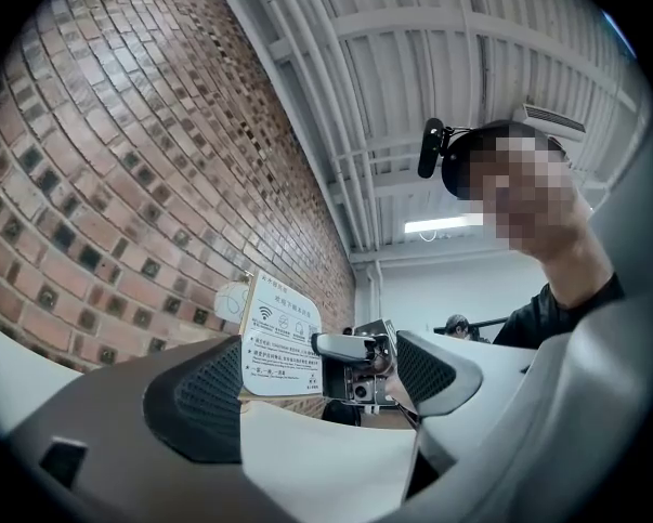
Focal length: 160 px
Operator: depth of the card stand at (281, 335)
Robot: 15.0 cm
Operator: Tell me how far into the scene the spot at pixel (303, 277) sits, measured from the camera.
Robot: 112.1 cm
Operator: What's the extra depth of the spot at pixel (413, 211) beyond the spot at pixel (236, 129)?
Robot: 189.1 cm
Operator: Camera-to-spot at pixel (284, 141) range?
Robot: 93.3 cm
